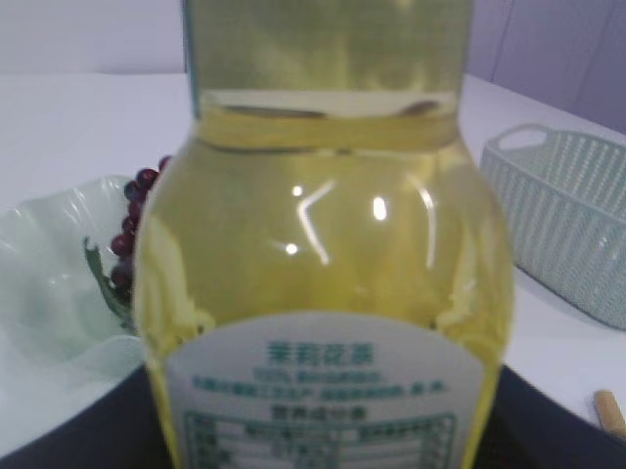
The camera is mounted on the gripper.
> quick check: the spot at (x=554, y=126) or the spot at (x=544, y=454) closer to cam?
The spot at (x=544, y=454)
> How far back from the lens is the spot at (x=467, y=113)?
82.9 cm
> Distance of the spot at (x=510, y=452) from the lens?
6.5 cm
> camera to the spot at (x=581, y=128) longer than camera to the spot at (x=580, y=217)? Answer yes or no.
Yes
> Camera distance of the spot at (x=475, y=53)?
111.3 cm
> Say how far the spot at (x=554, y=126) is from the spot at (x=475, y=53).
39.4 cm
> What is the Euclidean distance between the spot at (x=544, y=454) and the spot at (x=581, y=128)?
85.0 cm
